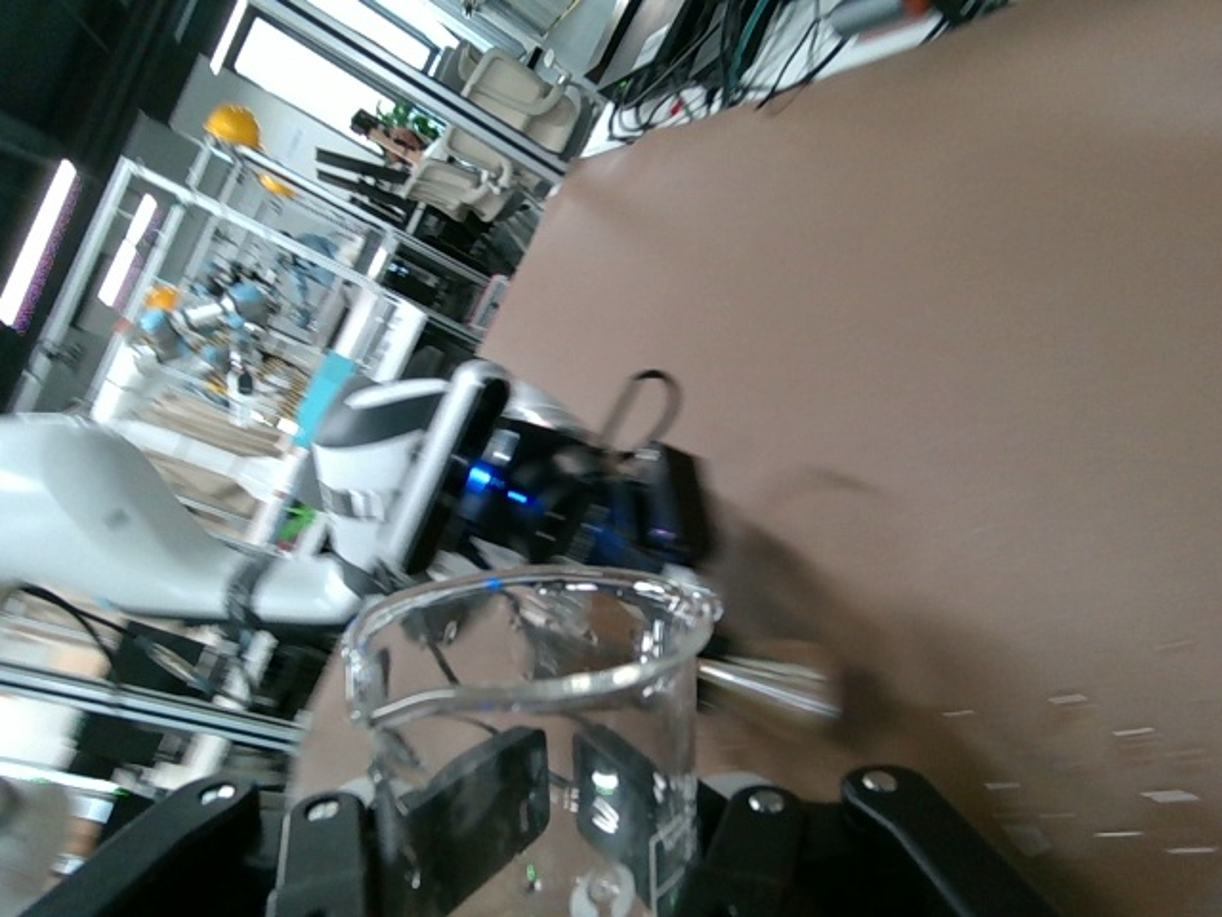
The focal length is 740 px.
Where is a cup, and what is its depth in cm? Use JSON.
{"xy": [524, 698], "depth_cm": 9.5}
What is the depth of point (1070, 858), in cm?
26.8
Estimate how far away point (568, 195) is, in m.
1.241
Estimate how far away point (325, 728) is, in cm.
124.8
